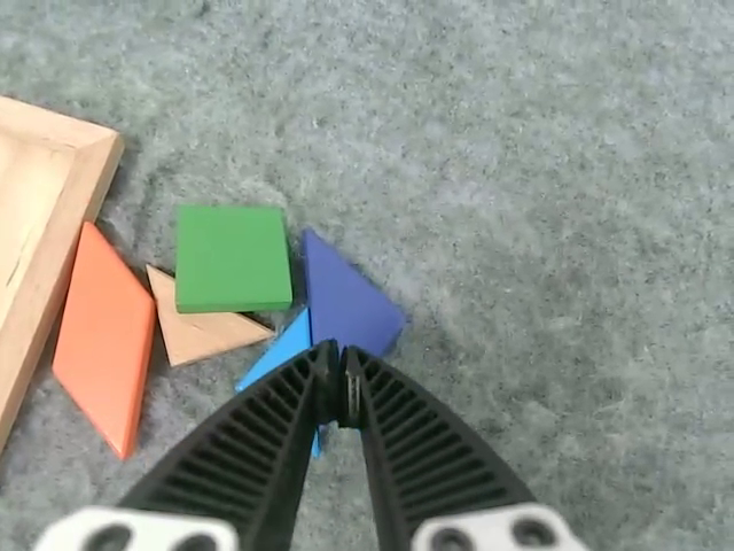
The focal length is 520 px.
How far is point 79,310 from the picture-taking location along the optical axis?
0.520ft

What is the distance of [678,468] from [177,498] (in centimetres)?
17.9

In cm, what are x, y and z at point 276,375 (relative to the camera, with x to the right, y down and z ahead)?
(-2.3, 2.2, 11.5)

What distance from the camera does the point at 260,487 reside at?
0.087m

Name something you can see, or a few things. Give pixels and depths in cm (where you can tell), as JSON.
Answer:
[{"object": "green square", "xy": [233, 258], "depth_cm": 16.6}, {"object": "tan triangle", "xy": [194, 326], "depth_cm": 16.4}, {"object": "light blue triangle", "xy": [282, 351]}, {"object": "orange parallelogram", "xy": [103, 334], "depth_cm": 15.7}, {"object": "dark blue triangle", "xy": [343, 302], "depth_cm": 17.4}]

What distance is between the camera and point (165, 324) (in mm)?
164

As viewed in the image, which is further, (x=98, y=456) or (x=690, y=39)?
(x=690, y=39)

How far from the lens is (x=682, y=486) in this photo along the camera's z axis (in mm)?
186

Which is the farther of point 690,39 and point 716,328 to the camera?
point 690,39

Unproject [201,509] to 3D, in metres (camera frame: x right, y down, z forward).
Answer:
(-0.028, 0.036, 0.081)

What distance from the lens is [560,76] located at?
225mm

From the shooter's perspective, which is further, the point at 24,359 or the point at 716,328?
the point at 716,328

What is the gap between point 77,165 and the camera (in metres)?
0.169

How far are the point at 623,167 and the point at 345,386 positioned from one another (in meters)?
0.163

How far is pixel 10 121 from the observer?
168mm

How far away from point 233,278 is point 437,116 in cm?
10.5

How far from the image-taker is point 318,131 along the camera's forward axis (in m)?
0.197

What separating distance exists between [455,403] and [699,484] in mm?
95
